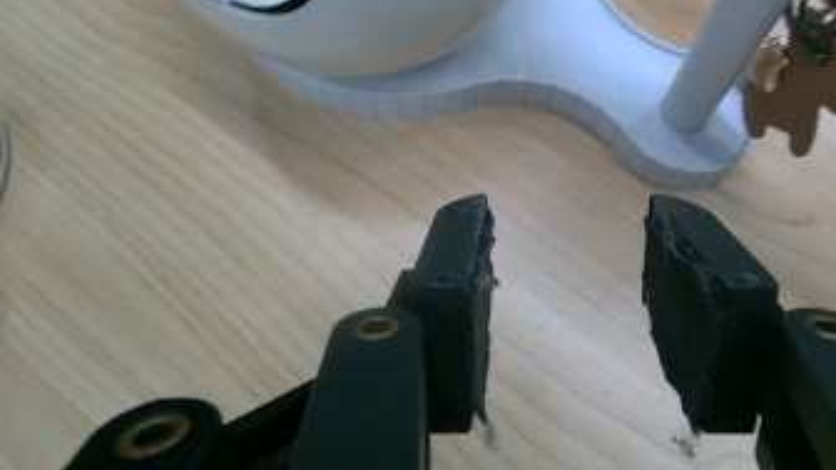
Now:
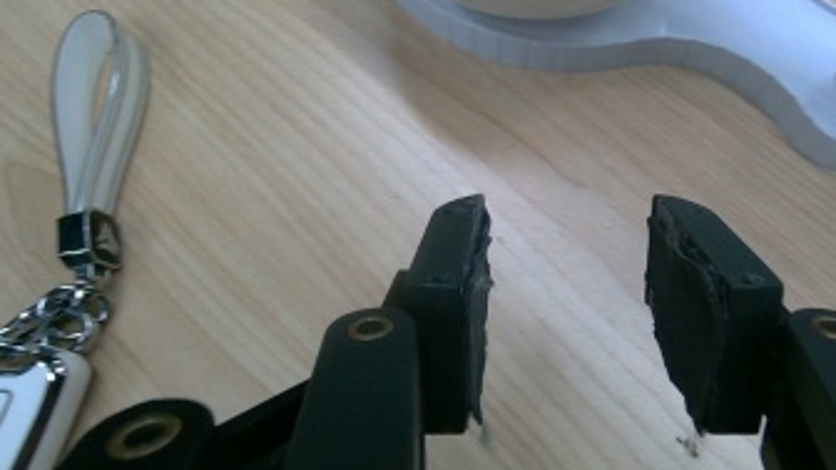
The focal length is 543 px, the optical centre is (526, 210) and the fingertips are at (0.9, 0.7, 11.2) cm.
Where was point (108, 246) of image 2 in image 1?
out of view
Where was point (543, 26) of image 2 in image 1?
[389, 78]
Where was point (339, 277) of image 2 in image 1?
[198, 329]
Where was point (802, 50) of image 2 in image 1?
[626, 82]
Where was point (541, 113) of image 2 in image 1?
[393, 158]
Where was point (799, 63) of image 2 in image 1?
[624, 94]
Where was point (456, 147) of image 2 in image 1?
[312, 197]
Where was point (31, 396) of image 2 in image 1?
out of view
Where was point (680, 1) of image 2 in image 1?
[516, 45]
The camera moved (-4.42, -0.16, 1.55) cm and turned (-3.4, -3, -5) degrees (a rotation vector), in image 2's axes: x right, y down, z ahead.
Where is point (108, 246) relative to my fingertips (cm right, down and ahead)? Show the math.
Match in image 1: out of view, so can't triangulate
Depth: about 16.7 cm
Right of the camera = (x - centre x) * depth / focal length = (108 - 526) * 16.7 / 543 = -12.9 cm
Down from the camera = (y - centre y) * depth / focal length = (246 - 210) * 16.7 / 543 = 1.1 cm
Offset = (right, down, depth) - fingertips = (-12.9, 1.1, 16.7) - (0.9, 0.7, 11.2) = (-13.8, 0.4, 5.5) cm
If I closed now, would that point be between the fingertips? no
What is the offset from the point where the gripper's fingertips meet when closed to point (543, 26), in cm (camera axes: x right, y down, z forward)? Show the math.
Match in image 1: (389, 78)
Lens distortion: small
With the camera's turn undone = (389, 78) rotated by (3.4, 3, 5) degrees = (430, 35)
Disparity in x = 430 - 543 = -113 px
Pixels from centre = 430 - 526 = -96 px
Depth = (focal length * move right - pixels from centre * move ahead) / disparity = (543 * (-4.42) - (-96) * 1.55) / (-113) = (-2400.06 - (-148.8)) / (-113) = -2251.26 / (-113) = 19.9 cm
Right of the camera = (x - centre x) * depth / focal length = (543 - 526) * 19.9 / 543 = 0.6 cm
Down from the camera = (y - centre y) * depth / focal length = (26 - 210) * 19.9 / 543 = -6.7 cm
Offset = (right, down, depth) - fingertips = (0.6, -6.7, 19.9) - (0.9, 0.7, 11.2) = (-0.3, -7.4, 8.7) cm
If I closed now, would that point be between the fingertips? no
